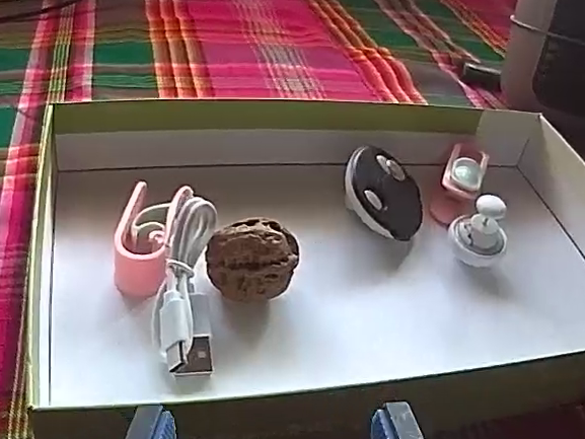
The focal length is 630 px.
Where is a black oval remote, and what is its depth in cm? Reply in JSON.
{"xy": [381, 193], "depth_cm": 25.5}
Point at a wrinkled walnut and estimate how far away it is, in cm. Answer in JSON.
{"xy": [252, 259], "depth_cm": 21.1}
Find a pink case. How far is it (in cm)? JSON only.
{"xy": [463, 173], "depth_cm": 27.0}
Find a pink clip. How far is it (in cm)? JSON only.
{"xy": [134, 246], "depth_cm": 22.4}
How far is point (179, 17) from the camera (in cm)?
40.7
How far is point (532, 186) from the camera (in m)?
0.311
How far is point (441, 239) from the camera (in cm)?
26.8
